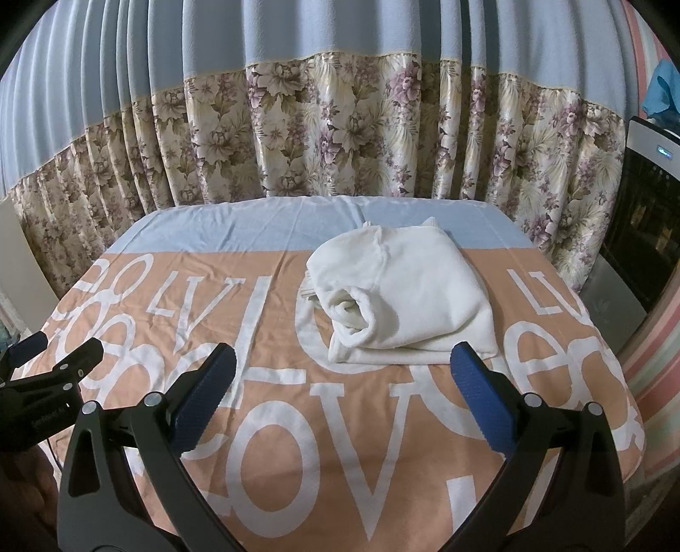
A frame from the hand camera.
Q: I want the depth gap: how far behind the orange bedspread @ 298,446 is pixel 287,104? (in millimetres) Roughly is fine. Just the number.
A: 491
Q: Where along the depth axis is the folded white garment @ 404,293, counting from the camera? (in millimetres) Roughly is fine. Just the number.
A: 294
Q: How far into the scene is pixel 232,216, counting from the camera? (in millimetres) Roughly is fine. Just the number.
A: 577
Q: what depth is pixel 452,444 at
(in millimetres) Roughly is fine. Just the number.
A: 188
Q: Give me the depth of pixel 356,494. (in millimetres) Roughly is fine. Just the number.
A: 159
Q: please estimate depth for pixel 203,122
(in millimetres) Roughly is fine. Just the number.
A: 638
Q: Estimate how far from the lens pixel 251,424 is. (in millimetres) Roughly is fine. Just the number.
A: 212
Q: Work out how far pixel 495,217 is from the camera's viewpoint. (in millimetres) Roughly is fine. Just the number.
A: 546
